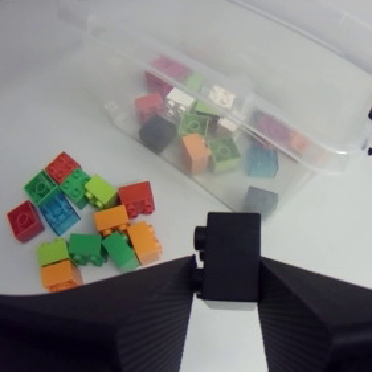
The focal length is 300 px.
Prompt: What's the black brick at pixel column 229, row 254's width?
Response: 20 mm or so.

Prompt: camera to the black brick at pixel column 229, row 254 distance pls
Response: Roughly 97 mm from the viewpoint.

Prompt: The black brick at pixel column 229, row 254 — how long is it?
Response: I make the black brick at pixel column 229, row 254 about 30 mm.

